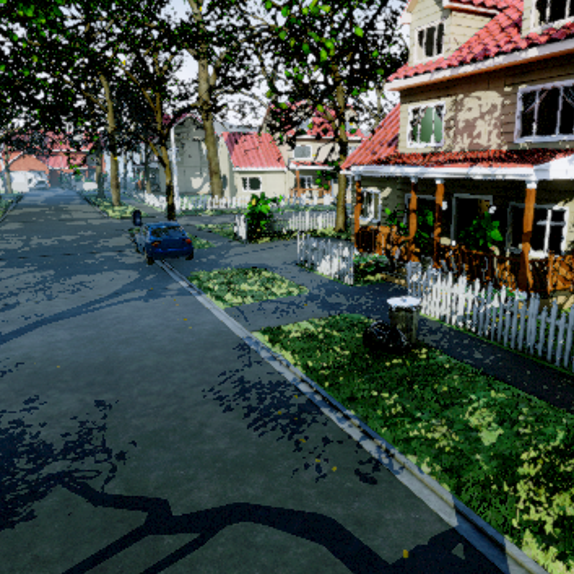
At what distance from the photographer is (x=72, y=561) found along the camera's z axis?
513 centimetres

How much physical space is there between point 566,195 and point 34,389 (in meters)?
12.4

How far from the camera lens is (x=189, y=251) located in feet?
66.5

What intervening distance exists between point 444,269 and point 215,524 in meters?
12.0

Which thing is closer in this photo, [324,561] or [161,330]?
[324,561]

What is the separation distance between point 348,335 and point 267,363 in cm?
205

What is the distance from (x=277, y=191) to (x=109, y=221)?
64.3ft

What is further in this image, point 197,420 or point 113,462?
point 197,420

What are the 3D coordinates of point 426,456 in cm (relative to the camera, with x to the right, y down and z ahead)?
(180, 216, 644)

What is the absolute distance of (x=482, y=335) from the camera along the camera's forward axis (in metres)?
10.9

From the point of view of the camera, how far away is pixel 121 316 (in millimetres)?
13545

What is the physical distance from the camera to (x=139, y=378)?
9543mm

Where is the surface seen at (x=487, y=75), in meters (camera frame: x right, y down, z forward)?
(5.78, -6.05, 14.59)

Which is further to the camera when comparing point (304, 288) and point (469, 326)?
point (304, 288)

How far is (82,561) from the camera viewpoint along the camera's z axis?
5.12m

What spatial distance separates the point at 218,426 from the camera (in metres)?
7.65

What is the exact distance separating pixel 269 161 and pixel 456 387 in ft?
147

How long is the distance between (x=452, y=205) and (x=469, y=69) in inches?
159

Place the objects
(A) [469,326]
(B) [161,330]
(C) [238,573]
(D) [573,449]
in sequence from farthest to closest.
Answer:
(B) [161,330] → (A) [469,326] → (D) [573,449] → (C) [238,573]

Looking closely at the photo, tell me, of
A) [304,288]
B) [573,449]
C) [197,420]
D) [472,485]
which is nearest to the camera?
[472,485]

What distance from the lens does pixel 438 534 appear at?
205 inches

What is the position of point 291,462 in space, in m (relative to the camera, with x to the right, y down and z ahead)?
(0.09, 2.26, 6.64)

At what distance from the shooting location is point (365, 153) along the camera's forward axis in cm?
2276
